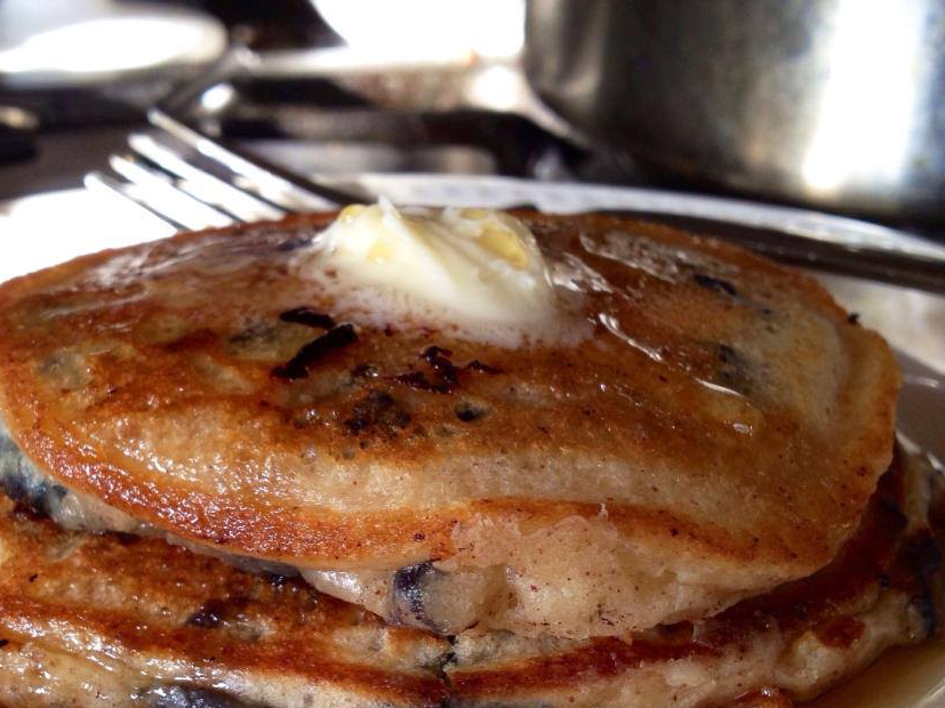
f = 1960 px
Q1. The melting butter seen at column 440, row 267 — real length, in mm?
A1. 28 millimeters

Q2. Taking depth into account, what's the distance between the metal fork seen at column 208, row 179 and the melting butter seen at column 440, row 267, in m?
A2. 0.102 meters

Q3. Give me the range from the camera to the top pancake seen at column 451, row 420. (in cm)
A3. 20.7 centimeters

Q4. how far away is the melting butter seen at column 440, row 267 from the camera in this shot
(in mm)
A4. 220 millimeters

